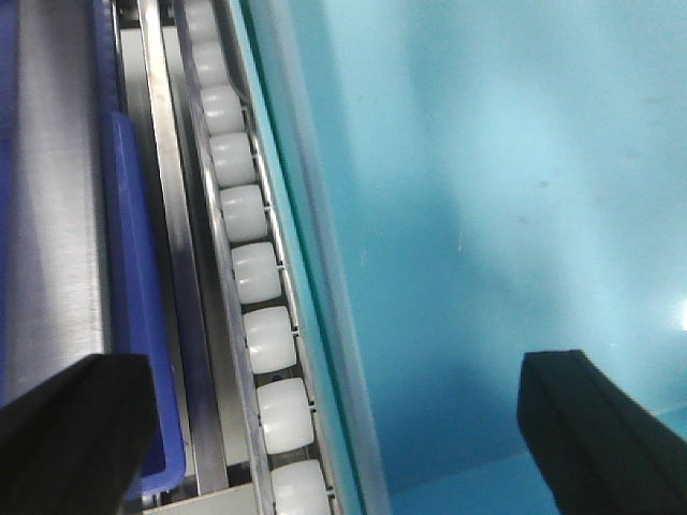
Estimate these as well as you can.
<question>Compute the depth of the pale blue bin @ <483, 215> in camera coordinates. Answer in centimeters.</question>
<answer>approx. 23.0 centimeters</answer>
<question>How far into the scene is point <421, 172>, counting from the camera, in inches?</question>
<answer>approx. 9.1 inches</answer>
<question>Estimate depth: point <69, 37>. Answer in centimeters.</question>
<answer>approx. 27.0 centimeters</answer>
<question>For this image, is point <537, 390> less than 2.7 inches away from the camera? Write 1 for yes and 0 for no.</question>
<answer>0</answer>
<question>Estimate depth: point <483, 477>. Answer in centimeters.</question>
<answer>approx. 21.4 centimeters</answer>
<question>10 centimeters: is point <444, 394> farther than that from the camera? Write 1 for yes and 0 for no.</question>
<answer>1</answer>
